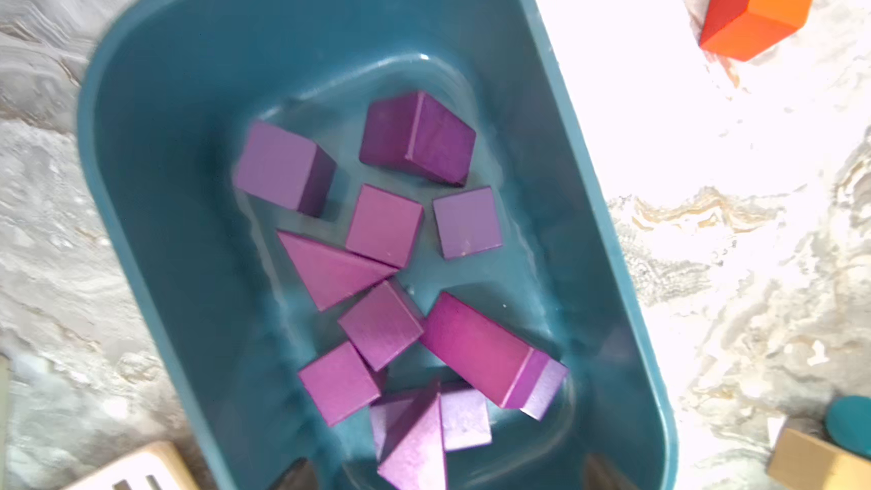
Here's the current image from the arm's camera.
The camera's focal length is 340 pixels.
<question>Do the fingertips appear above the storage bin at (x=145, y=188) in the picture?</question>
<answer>no</answer>
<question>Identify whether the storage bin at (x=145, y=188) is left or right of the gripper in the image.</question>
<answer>left</answer>
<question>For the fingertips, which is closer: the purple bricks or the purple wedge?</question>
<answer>the purple wedge</answer>
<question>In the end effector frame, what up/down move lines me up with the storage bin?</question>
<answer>58 mm up</answer>
